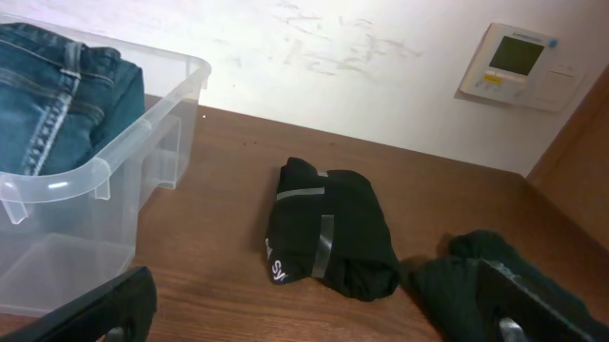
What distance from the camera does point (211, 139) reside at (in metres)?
0.496

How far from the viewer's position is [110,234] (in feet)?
0.718

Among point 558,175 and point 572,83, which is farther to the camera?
point 558,175

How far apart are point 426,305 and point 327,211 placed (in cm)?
13.3

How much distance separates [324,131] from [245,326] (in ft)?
1.453

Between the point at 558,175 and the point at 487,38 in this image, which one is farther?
the point at 558,175

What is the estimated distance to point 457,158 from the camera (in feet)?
2.186

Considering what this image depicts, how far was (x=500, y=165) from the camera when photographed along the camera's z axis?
2.224 ft

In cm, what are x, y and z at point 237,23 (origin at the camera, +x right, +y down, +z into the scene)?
(-10.9, -25.0, 52.3)

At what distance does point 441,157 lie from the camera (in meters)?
0.665

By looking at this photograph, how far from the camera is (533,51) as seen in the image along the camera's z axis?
54.3cm

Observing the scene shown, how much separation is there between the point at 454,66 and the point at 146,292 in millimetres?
620

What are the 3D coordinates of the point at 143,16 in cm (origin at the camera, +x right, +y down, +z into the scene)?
(-26.7, -25.9, 51.6)

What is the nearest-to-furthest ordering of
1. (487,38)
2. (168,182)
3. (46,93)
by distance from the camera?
(46,93) < (168,182) < (487,38)

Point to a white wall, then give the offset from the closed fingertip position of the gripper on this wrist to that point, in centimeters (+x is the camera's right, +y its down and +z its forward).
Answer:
(362, 57), offset (10.9, -23.7, 45.9)

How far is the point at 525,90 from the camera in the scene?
58.2 cm

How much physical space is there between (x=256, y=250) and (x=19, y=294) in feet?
0.600

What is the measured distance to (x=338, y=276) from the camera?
0.290 meters
